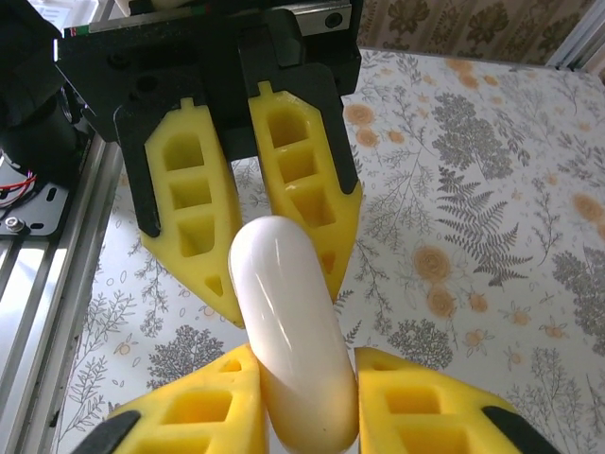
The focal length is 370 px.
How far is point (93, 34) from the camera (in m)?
0.104
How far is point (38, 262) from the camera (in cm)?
32.2
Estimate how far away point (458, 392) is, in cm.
6.8
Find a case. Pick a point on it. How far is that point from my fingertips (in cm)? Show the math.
Where the fingertips would meet: pixel (309, 367), depth ≈ 9.3 cm
Case: pixel (284, 312), depth ≈ 8.1 cm
Ahead = object depth − fingertip depth = 8.1 − 9.3 = -1.2 cm
Right of the fingertips ≈ -0.6 cm
Down from the fingertips ≈ -1.7 cm
Total distance = √(ahead² + right² + down²) = √((-1.2)² + (-0.6)² + (-1.7)²) = 2.2 cm
